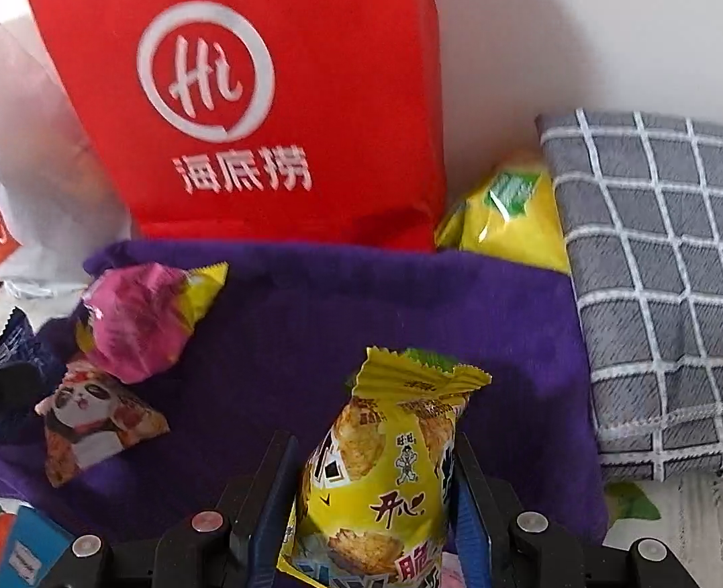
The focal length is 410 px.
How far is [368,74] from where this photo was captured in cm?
17.5

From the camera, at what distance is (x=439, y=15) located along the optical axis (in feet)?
0.753

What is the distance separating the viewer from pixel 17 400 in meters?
0.119

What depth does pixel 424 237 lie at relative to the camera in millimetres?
246

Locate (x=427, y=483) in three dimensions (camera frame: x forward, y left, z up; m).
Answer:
(0.090, -0.016, -0.045)

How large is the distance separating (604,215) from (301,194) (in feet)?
0.575

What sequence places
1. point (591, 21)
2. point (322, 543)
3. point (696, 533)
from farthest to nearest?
point (591, 21)
point (696, 533)
point (322, 543)

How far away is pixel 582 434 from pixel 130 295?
0.251 metres

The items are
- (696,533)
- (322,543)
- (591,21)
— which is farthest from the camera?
(591,21)

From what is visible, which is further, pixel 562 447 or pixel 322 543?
pixel 562 447

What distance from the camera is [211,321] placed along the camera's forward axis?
0.864ft

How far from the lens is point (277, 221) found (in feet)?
0.839

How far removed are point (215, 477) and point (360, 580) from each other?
13.6 centimetres

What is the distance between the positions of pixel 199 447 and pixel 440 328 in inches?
6.04

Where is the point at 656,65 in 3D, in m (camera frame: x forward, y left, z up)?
(0.206, -0.207, 0.172)

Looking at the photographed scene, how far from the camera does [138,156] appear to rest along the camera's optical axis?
0.236 m

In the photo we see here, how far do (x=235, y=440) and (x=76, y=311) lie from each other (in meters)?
0.166

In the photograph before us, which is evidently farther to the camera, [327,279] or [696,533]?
[327,279]

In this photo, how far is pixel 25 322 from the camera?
0.492ft

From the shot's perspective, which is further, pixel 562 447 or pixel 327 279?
pixel 327 279

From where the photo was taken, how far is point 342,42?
0.540 feet

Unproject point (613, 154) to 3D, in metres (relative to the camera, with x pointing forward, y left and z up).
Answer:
(0.218, -0.159, 0.093)

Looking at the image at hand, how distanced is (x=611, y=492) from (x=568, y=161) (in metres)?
0.192
